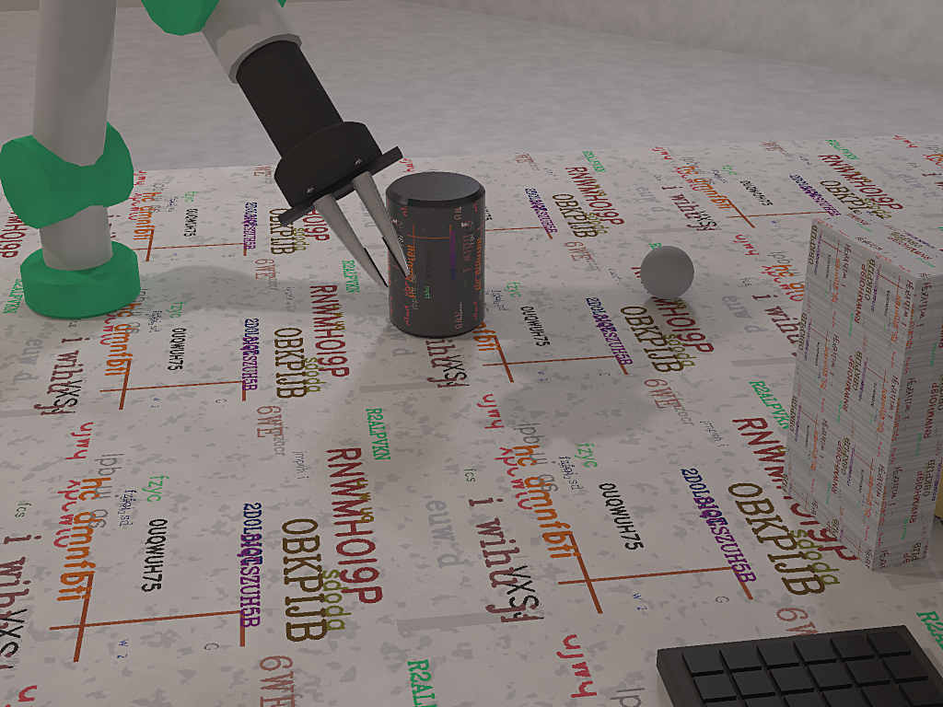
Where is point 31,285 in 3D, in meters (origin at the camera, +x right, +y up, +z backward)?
(-0.341, 0.052, -1.052)

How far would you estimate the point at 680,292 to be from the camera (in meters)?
1.075

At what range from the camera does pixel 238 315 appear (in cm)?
106.5

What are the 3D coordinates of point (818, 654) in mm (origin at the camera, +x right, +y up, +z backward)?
(169, -147, -662)

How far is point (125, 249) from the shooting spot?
1095 mm

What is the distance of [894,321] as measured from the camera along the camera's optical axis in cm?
69.8

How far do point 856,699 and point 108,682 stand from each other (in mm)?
361

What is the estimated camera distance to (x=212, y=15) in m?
0.854

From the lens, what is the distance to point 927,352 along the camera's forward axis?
2.294 feet

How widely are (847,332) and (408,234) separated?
36.3 centimetres

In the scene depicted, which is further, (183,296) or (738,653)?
(183,296)

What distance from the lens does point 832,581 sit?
29.34 inches

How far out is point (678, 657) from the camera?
26.16 inches

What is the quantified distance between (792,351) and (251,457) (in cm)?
40.8

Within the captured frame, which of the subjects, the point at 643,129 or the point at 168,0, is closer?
the point at 168,0

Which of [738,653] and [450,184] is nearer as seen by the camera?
[738,653]

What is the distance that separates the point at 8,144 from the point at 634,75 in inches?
132.86
